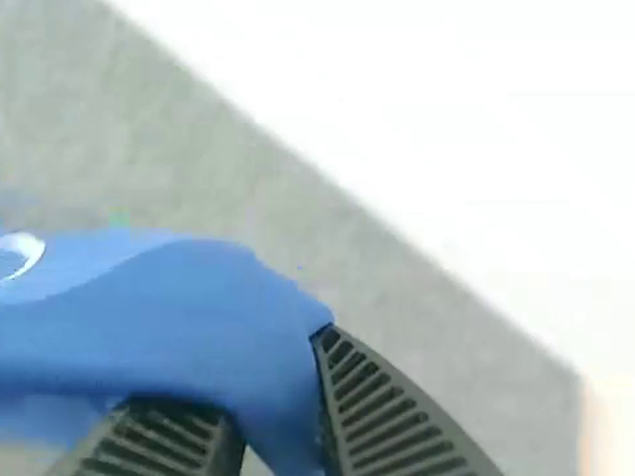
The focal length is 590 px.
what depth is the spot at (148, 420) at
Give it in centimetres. I'd say 9.6 centimetres.
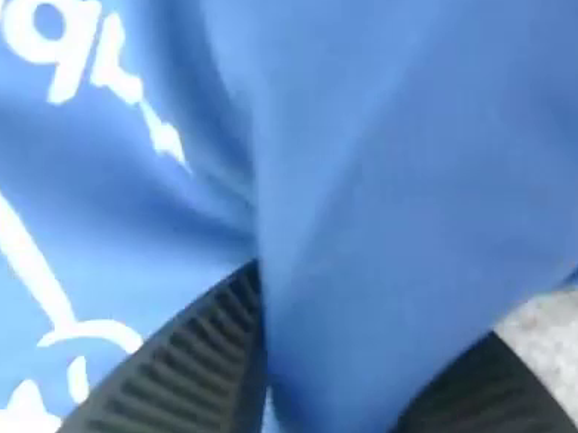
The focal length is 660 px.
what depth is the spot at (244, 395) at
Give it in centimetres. I'd say 9.9 centimetres.
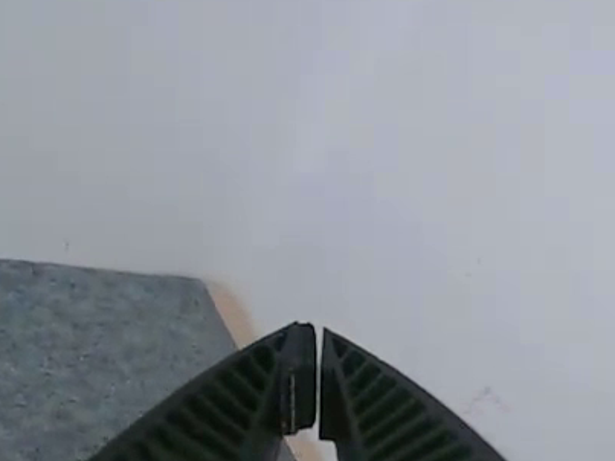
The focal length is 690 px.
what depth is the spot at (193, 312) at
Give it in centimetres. I'd say 70.2 centimetres.
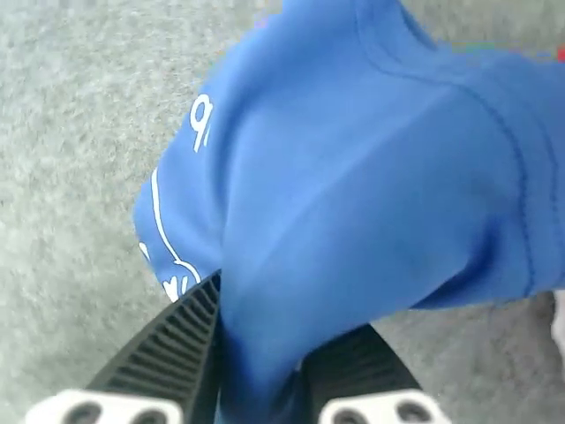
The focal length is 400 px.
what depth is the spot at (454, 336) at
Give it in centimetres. I'd say 22.0 centimetres.
